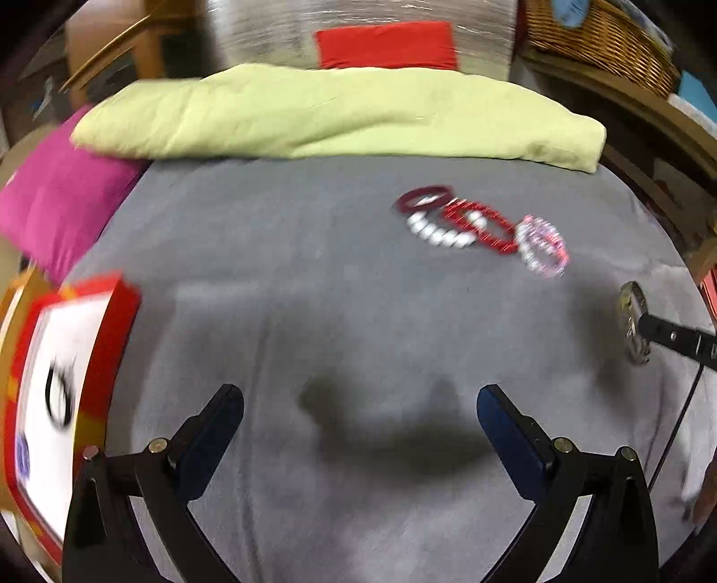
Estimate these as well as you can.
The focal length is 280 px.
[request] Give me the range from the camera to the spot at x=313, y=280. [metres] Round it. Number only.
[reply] 0.19
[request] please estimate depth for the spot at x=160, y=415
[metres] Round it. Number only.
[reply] 0.13
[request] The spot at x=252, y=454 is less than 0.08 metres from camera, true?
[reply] No.
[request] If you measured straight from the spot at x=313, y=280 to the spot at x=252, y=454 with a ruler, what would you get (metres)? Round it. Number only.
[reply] 0.12
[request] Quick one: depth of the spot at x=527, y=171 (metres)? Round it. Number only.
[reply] 0.29
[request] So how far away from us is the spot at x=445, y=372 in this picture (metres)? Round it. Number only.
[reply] 0.14
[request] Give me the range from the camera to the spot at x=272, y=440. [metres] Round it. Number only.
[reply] 0.13
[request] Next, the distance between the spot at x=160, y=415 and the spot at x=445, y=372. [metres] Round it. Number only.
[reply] 0.18
